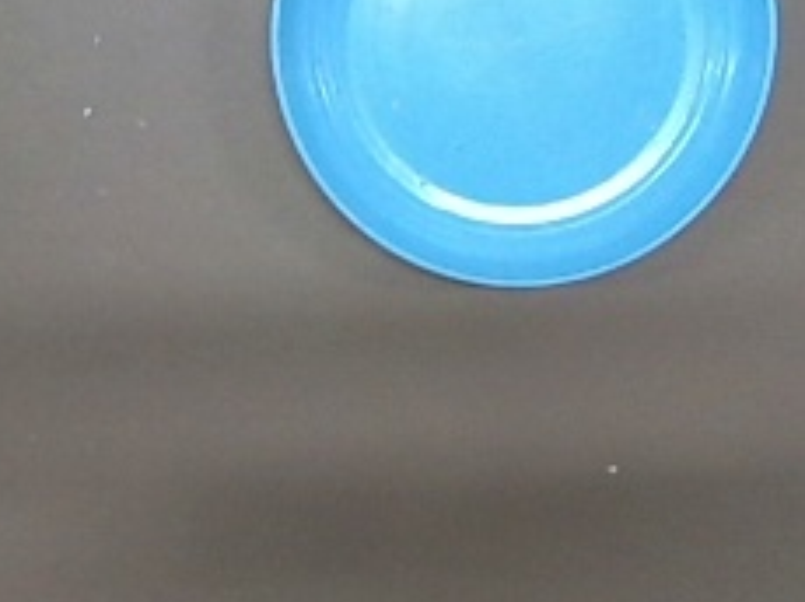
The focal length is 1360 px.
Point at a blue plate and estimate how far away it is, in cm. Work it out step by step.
Position in the image: (530, 29)
Edge pixels: (271, 35), (778, 35)
Size in the image = 778 - 271 = 507 px
True size ~ 20.0 cm
Distance = focal length * true size / size in the image = 1360 * 20.0 / 507 = 53.6 cm
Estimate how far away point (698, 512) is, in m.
0.586
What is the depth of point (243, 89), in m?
0.561
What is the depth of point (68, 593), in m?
0.598
